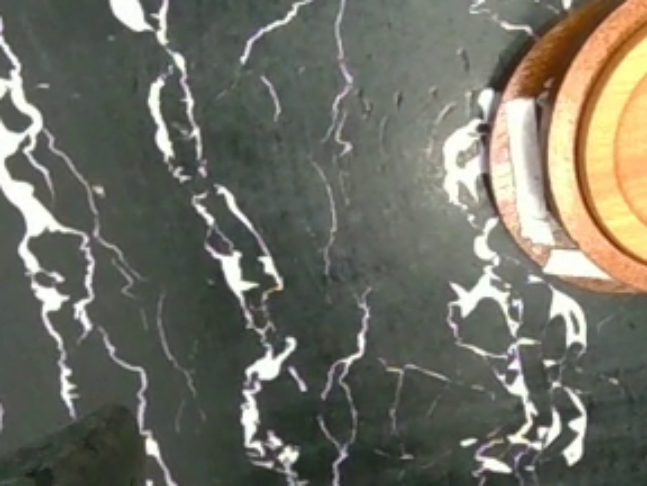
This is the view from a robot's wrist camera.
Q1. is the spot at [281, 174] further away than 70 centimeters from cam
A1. no

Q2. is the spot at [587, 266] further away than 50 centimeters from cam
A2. no

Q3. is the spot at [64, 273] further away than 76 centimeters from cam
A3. no

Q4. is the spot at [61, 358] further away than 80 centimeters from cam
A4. no

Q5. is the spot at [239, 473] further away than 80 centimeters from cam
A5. no

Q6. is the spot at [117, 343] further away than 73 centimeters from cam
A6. no

